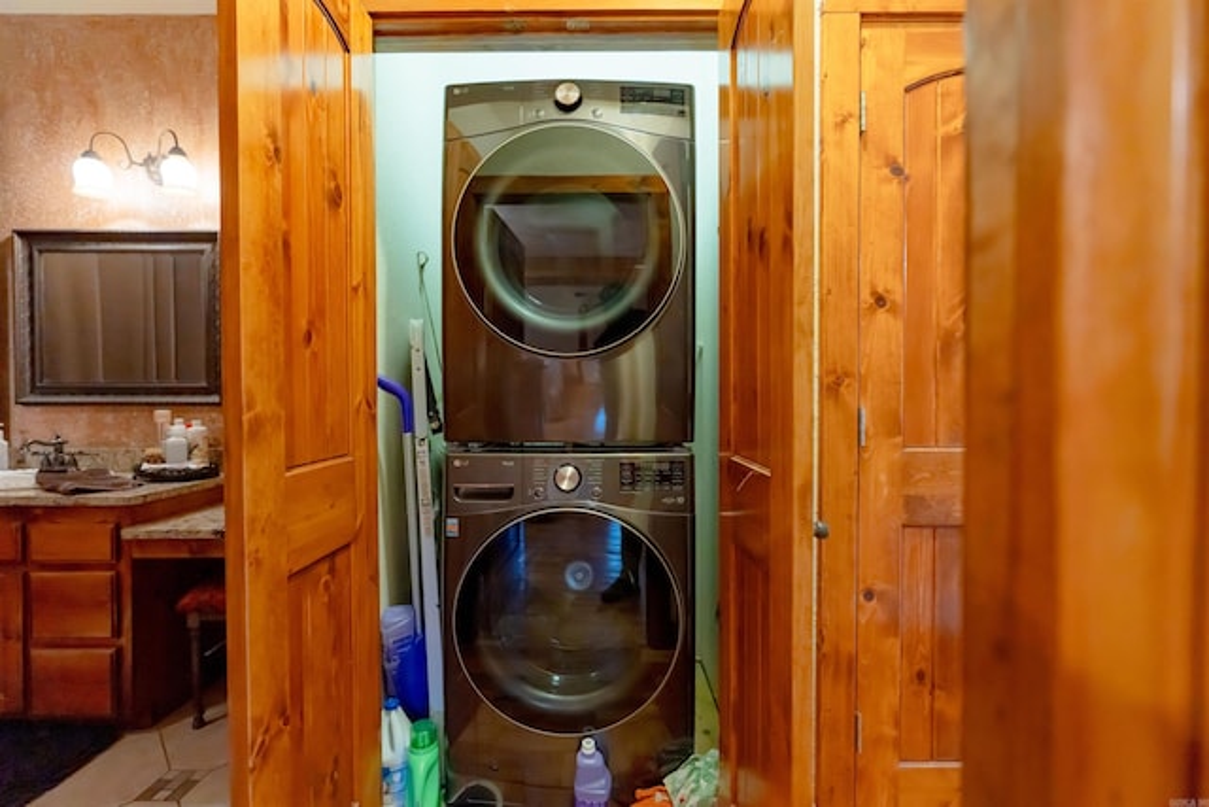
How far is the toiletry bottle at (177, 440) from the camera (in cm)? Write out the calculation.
Endpoints: (176, 417), (176, 464)
Physical size ≈ 18.7 cm
Size in pixels = 464 − 417 = 47 px
Focal length ≈ 550 px
Depth = focal length × physical size ÷ size in pixels = 550 × 18.7 ÷ 47 = 218.8 cm
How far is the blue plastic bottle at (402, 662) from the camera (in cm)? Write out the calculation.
Endpoints: (403, 604), (410, 719)
Physical size ≈ 33.5 cm
Size in pixels = √((410 − 403)² + (719 − 604)²) = 115 px
Depth = focal length × physical size ÷ size in pixels = 550 × 33.5 ÷ 115 = 160.2 cm
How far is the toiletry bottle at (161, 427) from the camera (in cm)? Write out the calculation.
Endpoints: (158, 408), (162, 447)
Physical size ≈ 16.5 cm
Size in pixels = √((162 − 158)² + (447 − 408)²) = 39 px
Depth = focal length × physical size ÷ size in pixels = 550 × 16.5 ÷ 39 = 232.7 cm
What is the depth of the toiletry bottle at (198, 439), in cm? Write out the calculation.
Endpoints: (197, 418), (200, 465)
Physical size ≈ 19.4 cm
Size in pixels = √((200 − 197)² + (465 − 418)²) = 47 px
Depth = focal length × physical size ÷ size in pixels = 550 × 19.4 ÷ 47 = 227.0 cm
